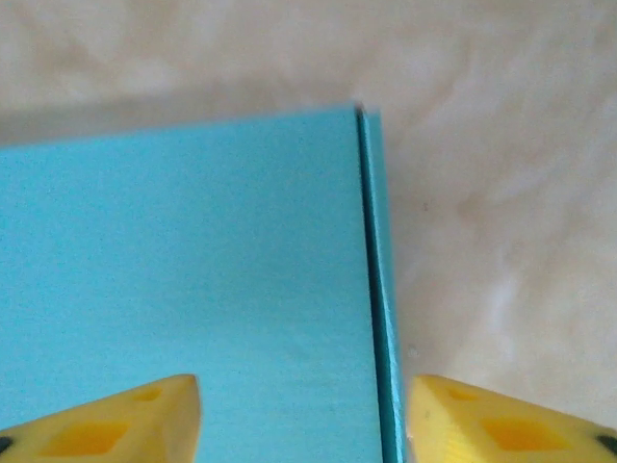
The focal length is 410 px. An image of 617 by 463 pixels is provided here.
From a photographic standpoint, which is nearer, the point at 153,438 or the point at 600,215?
the point at 153,438

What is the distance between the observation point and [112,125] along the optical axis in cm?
16.4

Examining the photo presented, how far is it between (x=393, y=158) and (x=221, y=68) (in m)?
0.075

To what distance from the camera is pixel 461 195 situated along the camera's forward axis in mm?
152

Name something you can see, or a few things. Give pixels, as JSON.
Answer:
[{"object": "box", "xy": [169, 257]}]

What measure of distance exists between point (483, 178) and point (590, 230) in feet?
0.139

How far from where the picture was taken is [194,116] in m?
0.161

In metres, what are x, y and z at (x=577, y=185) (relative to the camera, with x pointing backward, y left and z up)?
(-0.148, -0.097, 0.016)

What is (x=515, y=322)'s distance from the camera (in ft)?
0.495

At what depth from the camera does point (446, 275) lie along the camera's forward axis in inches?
6.02

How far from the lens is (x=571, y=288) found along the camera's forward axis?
14.9 cm

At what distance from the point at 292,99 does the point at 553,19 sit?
0.317 feet

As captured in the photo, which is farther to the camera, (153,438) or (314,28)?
(314,28)

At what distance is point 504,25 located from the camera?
14.8 centimetres

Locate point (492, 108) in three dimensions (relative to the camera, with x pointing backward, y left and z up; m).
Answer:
(-0.150, -0.067, 0.045)

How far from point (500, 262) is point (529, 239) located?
1.3cm

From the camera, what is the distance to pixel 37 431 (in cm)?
6.5

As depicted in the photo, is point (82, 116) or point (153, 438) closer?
point (153, 438)
